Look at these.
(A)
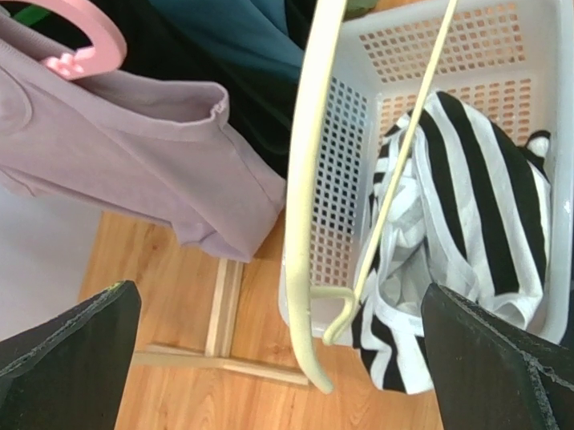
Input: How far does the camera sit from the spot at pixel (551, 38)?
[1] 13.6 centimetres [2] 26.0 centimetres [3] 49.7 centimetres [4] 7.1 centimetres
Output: 3
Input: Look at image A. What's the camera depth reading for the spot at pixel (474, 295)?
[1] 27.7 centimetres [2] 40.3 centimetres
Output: 2
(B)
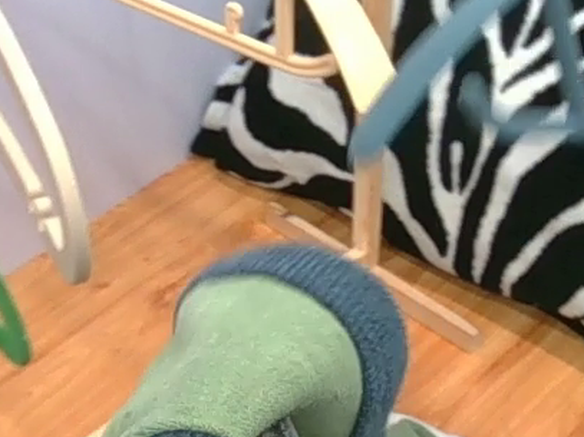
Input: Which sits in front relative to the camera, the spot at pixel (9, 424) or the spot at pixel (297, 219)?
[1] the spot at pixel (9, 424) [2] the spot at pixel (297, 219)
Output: 1
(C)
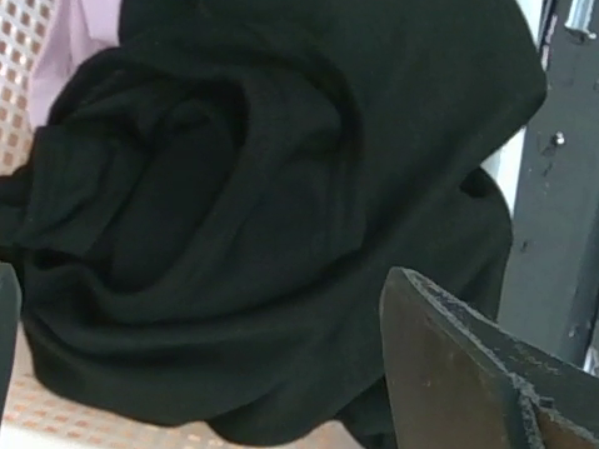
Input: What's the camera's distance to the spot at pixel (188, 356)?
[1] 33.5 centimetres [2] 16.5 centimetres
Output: 1
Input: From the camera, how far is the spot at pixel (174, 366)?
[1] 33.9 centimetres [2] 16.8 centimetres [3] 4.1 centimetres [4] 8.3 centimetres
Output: 1
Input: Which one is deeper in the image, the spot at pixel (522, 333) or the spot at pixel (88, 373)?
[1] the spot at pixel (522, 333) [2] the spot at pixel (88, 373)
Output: 1
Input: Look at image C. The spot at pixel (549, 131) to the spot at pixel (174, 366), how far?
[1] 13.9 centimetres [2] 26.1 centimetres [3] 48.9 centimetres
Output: 2
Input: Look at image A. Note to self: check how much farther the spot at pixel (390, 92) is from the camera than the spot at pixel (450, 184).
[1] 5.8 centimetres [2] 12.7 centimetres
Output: 2
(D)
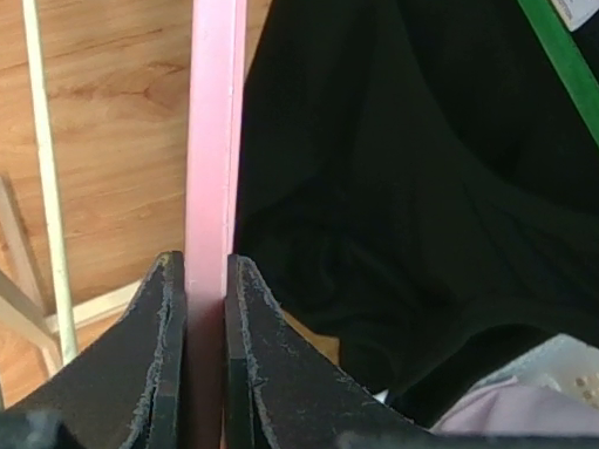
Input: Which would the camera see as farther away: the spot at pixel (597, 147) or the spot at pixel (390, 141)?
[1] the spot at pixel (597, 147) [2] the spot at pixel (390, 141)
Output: 2
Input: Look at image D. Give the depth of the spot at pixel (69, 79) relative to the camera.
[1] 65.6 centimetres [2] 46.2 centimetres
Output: 1
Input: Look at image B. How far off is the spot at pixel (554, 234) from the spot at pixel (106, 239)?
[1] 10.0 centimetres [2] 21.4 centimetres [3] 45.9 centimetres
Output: 3
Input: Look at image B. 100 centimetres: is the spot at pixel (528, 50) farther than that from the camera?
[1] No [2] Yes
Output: 1
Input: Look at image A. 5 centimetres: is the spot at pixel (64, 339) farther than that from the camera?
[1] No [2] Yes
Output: 2
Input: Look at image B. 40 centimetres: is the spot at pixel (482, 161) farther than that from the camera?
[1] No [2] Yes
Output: 2
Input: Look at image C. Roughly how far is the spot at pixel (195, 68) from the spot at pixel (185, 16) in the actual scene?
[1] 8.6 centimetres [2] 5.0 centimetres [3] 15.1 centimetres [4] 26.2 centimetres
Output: 2
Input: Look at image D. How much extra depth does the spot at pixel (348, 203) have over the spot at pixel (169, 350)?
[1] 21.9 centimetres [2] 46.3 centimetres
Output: 2
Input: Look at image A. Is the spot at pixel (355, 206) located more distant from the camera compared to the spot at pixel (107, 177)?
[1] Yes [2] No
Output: 1
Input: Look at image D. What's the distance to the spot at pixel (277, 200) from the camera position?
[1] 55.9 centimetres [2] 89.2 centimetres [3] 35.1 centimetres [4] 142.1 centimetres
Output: 1
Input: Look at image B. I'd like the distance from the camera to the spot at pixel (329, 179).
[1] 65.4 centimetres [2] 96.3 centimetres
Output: 2
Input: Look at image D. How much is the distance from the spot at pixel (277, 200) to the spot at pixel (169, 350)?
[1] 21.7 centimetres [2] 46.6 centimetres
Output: 2
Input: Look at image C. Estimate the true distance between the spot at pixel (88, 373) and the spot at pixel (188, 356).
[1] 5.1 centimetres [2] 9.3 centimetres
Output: 1
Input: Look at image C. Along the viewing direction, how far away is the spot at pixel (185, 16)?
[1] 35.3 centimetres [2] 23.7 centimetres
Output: 1
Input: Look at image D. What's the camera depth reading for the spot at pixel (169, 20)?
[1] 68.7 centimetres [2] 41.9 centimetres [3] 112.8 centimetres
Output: 1
